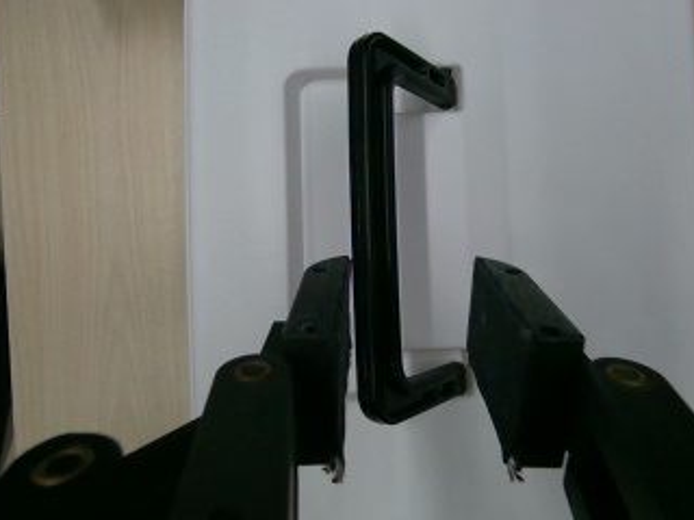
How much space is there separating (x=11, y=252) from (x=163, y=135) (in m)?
0.12

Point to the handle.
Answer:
(371, 163)

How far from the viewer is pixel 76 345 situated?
303 mm

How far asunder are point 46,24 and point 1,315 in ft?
0.71

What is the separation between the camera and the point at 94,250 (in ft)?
1.00

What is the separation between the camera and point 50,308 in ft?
1.00

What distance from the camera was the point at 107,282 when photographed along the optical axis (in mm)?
303

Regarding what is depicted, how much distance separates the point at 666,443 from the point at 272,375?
0.05m

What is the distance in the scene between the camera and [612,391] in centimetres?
6.3

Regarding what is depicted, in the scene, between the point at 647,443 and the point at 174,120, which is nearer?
the point at 647,443

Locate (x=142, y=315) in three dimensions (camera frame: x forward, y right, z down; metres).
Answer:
(0.303, -0.129, 0.035)

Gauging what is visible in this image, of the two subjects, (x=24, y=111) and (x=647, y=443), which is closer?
(x=647, y=443)

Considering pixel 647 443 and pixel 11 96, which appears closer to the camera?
pixel 647 443

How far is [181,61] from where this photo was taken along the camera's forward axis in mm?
306

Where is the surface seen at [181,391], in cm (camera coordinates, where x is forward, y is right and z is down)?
(30.1, -10.4, 8.3)

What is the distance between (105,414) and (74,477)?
0.943ft

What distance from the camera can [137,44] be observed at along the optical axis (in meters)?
0.31

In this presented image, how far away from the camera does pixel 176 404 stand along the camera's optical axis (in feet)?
0.99
